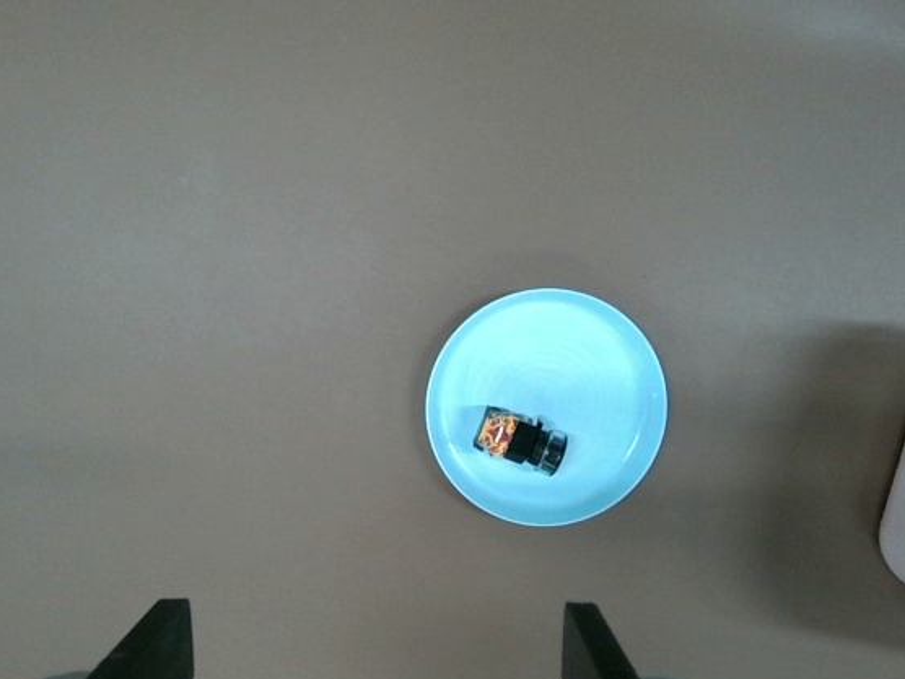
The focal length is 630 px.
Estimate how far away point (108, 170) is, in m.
0.494
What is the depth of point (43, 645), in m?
0.540
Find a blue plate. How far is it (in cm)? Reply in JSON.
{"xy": [550, 354], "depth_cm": 49.7}
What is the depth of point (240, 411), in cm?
51.2
